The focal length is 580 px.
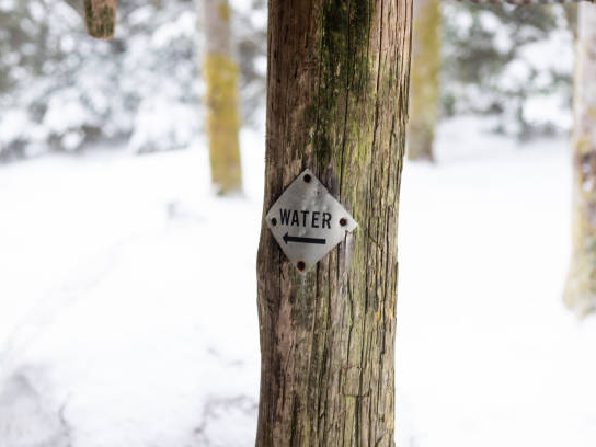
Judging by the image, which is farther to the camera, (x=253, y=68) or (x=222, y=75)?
(x=253, y=68)

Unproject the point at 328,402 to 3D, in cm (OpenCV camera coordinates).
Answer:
(9, 55, 179)

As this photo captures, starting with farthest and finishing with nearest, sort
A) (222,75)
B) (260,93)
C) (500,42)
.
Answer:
(260,93)
(500,42)
(222,75)

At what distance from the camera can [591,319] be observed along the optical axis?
4.14m

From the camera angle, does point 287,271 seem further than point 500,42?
No

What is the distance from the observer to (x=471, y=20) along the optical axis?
11.2m

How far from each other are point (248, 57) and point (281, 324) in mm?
13545

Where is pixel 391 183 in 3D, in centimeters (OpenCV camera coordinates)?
(29, -12, 180)

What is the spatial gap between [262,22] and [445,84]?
4.43 metres

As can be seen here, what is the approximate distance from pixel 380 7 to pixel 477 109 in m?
12.0

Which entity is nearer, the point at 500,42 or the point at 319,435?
the point at 319,435

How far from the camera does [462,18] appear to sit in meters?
11.1

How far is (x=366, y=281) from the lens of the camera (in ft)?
5.83

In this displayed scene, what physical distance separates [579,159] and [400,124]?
2920mm

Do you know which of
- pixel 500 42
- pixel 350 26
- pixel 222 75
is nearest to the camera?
pixel 350 26

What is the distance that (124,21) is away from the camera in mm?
13946

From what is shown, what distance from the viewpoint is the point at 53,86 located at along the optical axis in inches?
547

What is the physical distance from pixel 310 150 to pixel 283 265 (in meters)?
0.36

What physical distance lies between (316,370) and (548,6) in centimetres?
1019

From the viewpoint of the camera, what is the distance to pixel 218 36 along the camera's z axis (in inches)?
270

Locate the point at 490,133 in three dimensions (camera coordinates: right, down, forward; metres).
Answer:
(4.35, -2.05, 13.13)

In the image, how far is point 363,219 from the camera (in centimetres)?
176

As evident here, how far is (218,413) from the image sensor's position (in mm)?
2966
